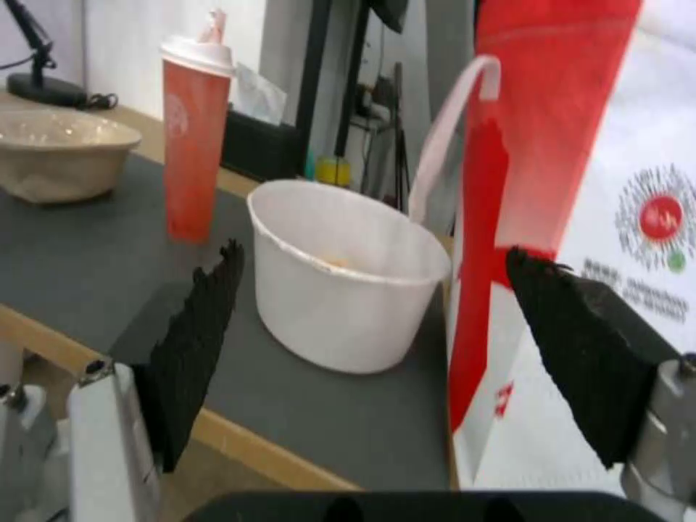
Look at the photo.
Distance from camera: which is greater, the point at x=644, y=144 or the point at x=213, y=238? Answer: The point at x=213, y=238.
how far behind the point at x=596, y=166, depth-wise, is the point at x=290, y=74? Round it. Answer: 85 centimetres.
How far is the point at x=596, y=166 to the point at x=290, y=74? Round it. Answer: 97 centimetres.
Does the camera see the point at x=198, y=238 from a shorter distance than the point at x=335, y=370? Answer: Nope.
Is the separation between the point at x=365, y=231 and the camera under 100 centimetres? Answer: Yep.
I need the actual distance from the point at x=365, y=231 to the point at x=335, y=370, not the on-screen one. Round it. Answer: 18 centimetres.
